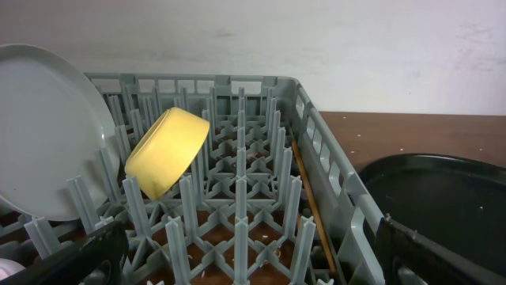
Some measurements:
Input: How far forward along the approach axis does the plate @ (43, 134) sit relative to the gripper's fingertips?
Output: Something like 7.7 inches.
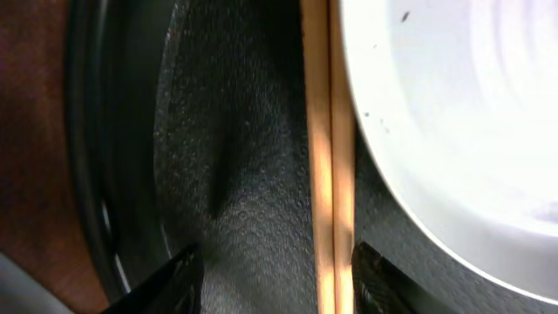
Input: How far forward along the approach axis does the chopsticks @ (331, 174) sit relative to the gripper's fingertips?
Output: Something like 0.4 inches.
